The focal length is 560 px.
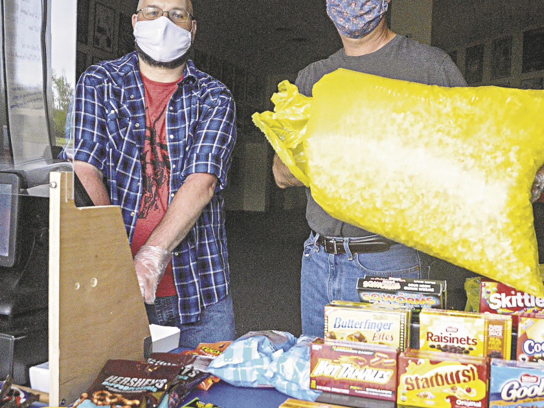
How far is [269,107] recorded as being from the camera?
446 inches

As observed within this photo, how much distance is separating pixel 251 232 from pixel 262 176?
3181mm

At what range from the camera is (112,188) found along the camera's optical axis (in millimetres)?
1664

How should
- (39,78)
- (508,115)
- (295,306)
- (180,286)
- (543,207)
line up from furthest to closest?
(543,207) > (295,306) > (180,286) > (39,78) > (508,115)

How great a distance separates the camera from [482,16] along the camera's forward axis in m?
6.44

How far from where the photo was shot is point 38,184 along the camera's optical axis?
1.04 meters

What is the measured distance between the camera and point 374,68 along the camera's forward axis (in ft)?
4.72

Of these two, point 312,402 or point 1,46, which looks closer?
point 312,402

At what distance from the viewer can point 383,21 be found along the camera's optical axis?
145 centimetres

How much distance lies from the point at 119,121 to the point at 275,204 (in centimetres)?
1149

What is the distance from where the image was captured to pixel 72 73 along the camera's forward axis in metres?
1.01

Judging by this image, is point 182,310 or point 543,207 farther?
point 543,207

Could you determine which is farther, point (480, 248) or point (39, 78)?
point (39, 78)

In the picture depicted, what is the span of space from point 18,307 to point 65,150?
1.01ft

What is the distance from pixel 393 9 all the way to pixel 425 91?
16.5 feet

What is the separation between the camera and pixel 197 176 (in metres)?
1.63

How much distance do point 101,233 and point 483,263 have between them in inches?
25.5

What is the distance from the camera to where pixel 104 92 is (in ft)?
5.41

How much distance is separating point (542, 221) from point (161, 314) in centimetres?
498

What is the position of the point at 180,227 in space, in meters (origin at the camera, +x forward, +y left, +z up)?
(1.56, 0.25, -0.06)

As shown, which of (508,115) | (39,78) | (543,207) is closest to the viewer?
(508,115)

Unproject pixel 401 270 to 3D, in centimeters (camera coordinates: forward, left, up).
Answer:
(147, -34, -17)

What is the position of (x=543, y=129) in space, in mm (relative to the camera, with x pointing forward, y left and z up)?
(805, -397, 110)
